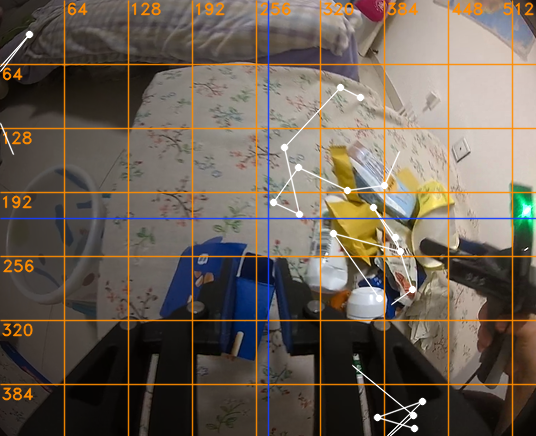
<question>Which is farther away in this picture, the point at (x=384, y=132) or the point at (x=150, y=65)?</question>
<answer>point at (x=150, y=65)</answer>
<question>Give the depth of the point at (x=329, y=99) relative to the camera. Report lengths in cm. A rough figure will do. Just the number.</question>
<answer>34</answer>
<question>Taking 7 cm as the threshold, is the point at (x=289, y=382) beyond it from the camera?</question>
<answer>yes</answer>
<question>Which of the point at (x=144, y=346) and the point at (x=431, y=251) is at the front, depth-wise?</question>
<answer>point at (x=144, y=346)</answer>
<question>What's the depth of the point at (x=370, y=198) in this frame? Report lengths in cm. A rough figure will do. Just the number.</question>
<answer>25</answer>
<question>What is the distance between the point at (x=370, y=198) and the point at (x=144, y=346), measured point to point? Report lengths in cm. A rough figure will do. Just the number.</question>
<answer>27</answer>
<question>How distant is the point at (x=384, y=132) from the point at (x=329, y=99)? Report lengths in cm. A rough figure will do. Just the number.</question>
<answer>13</answer>
